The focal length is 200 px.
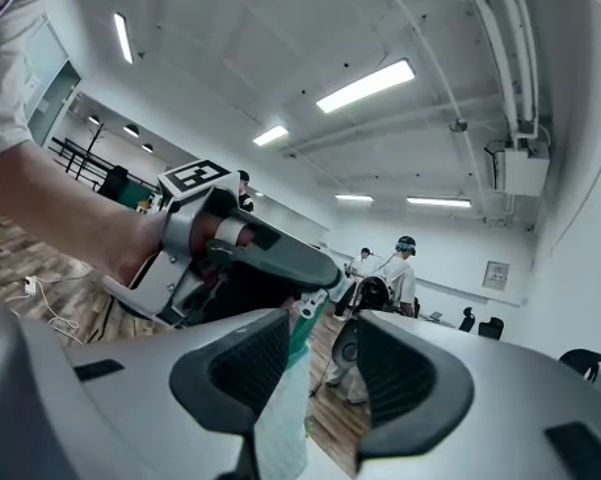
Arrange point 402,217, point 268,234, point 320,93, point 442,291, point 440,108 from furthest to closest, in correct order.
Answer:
point 402,217
point 442,291
point 320,93
point 440,108
point 268,234

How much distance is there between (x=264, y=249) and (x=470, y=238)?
507.9cm

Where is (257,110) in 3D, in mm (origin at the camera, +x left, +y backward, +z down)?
(1048, -3994, -2954)

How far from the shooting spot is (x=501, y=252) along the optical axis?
296.3 cm

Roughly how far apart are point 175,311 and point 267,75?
4.048 meters

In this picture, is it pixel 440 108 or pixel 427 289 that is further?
pixel 427 289

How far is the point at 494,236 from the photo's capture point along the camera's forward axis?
3.137m

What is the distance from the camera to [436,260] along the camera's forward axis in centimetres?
407.4

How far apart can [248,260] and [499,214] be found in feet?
16.077

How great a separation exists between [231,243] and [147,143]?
671.7 centimetres

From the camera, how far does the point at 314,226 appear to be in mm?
6692

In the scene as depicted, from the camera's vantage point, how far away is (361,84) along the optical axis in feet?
4.919

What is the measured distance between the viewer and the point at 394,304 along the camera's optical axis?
1639mm

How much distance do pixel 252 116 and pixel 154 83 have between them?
268.7 cm

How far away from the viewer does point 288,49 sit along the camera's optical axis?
84.55 inches

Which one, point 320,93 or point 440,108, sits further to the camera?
point 320,93

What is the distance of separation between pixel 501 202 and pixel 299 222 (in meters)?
5.440

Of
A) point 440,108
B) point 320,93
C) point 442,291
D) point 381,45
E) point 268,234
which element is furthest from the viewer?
point 442,291

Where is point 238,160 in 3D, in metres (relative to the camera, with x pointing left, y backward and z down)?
(1.704, -4.968, -2.085)

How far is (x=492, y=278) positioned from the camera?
3026mm

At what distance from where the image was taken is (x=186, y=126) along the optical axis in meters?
4.138

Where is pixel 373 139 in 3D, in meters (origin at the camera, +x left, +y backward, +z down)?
(-1.264, -3.036, -1.741)

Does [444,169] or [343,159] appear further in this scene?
[343,159]
